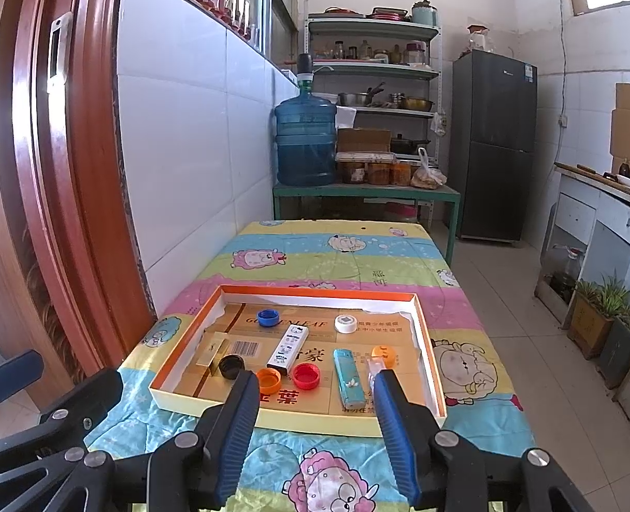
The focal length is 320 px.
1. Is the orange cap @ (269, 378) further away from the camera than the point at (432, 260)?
no
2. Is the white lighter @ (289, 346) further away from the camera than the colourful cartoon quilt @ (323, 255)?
no
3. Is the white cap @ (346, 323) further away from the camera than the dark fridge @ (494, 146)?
no
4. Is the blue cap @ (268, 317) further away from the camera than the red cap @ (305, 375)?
yes
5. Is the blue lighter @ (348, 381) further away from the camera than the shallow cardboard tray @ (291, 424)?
yes
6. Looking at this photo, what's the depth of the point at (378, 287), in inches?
21.0
